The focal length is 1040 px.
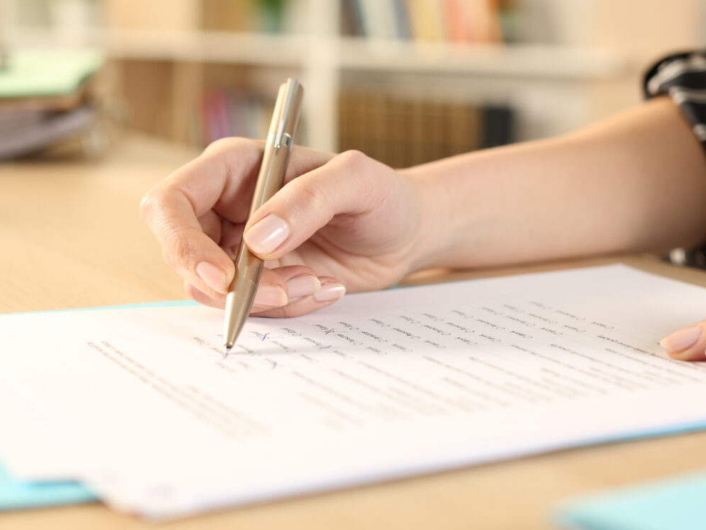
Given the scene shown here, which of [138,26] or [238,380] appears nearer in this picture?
[238,380]

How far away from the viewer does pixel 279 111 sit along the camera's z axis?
0.66 meters

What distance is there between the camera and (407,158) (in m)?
3.12

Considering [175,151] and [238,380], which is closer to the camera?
[238,380]

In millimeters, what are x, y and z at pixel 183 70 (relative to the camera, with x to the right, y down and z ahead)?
(-618, -707, 3740)

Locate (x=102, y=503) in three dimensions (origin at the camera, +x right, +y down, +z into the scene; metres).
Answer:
(-0.09, 0.08, 0.36)

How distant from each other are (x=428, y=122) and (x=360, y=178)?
2.43 m

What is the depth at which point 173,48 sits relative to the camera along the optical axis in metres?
3.69

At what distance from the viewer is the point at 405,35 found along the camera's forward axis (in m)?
3.04

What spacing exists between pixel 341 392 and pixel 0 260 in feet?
1.36

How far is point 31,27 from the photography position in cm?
426

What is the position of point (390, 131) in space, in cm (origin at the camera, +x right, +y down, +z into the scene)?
(11, -40, 311)

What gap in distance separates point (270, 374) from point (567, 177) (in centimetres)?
40

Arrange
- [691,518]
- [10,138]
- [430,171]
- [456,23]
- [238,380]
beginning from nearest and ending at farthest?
[691,518] → [238,380] → [430,171] → [10,138] → [456,23]

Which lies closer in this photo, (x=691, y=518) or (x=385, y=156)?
(x=691, y=518)

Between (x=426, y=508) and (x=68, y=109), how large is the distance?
1.02m

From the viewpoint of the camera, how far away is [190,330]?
0.57 metres

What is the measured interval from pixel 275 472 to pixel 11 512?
3.6 inches

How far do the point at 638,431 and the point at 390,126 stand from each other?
8.93 ft

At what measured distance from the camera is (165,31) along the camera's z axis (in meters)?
3.68

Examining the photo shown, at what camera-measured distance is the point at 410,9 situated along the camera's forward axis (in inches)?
119

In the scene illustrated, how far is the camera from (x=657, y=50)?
2639mm

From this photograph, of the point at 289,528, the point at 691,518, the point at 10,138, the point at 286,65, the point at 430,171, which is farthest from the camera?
the point at 286,65
